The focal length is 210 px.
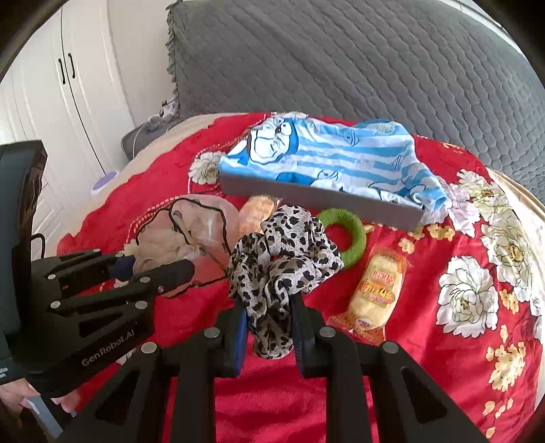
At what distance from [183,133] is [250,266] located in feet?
2.019

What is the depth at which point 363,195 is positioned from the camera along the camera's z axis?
230 millimetres

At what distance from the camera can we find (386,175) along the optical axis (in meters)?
0.304

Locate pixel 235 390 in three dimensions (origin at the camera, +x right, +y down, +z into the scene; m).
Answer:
(-0.028, 0.122, 0.134)

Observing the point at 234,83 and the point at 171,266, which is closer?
the point at 171,266

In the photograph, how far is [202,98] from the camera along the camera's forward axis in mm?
650

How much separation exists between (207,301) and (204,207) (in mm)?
107

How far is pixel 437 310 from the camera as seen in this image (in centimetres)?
15.1

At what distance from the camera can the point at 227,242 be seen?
15.5cm

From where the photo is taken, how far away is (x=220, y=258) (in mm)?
157

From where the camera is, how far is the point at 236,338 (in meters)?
0.075

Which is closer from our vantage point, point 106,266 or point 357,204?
point 106,266

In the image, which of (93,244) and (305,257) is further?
(93,244)

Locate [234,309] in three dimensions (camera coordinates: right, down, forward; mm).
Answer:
(-18, 34, 95)

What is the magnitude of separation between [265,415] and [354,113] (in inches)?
27.59

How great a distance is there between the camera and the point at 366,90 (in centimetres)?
45.4

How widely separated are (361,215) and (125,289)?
25.8 centimetres
